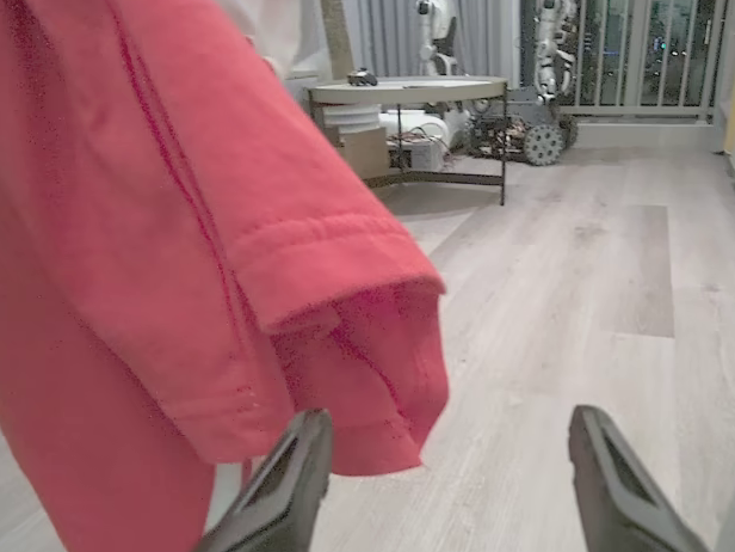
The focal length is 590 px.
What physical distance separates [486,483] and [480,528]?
0.097m

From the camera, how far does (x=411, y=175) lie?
2659mm

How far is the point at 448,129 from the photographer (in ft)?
11.452

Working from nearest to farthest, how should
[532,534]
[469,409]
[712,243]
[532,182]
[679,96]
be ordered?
1. [532,534]
2. [469,409]
3. [712,243]
4. [532,182]
5. [679,96]

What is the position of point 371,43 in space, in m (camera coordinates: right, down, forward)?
(0.041, -1.424, 3.858)

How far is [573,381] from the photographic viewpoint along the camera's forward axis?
3.686 feet

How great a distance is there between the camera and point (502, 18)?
3600mm

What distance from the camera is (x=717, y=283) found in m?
1.523

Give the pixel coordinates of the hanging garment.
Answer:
(159,210)

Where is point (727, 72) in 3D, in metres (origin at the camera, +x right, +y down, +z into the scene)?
(2.010, -1.145, 3.213)

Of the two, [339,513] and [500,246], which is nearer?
[339,513]

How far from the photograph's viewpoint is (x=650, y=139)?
11.564 feet

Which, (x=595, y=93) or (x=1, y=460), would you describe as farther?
(x=595, y=93)

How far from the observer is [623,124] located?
143.01 inches

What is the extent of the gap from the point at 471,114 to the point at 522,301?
2.385 meters

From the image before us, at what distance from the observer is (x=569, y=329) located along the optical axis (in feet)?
4.410

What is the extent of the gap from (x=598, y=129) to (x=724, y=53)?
78.8 cm

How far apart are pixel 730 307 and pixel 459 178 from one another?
1398 mm
